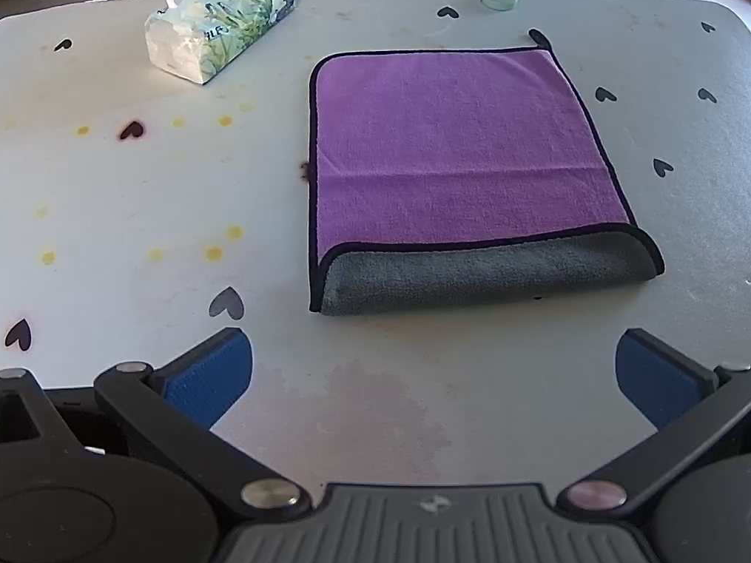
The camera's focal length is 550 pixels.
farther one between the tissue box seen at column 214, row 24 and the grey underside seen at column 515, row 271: The tissue box
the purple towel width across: 0.291 metres
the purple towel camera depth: 0.522 metres
